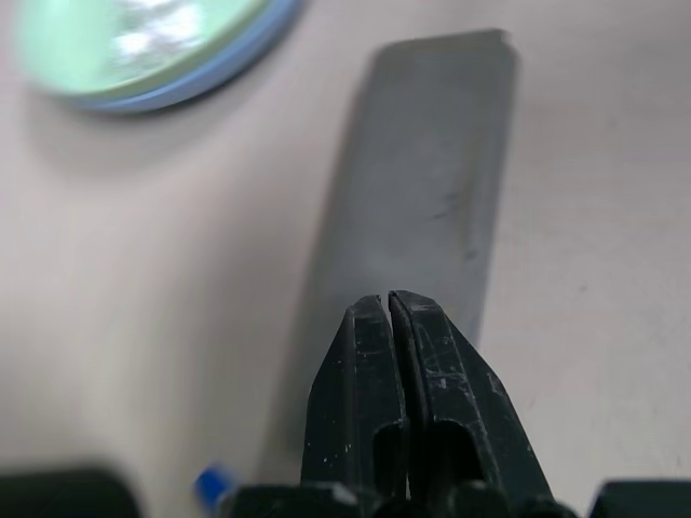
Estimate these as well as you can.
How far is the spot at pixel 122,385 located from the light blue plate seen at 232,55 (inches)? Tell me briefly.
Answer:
Best guess: 6.1 inches.
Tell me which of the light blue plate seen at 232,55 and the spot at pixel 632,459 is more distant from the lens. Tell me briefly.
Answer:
The light blue plate seen at 232,55, I'd say.
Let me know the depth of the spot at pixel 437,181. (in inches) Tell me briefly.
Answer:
Depth: 6.5 inches.
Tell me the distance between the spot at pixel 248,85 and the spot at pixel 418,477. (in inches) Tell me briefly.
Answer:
About 7.9 inches apart.
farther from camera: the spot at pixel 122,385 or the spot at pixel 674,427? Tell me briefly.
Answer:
The spot at pixel 122,385 lies farther out.
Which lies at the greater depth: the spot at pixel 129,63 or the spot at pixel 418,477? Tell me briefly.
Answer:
It's the spot at pixel 129,63.
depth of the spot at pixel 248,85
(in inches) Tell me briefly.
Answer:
8.4 inches, roughly.
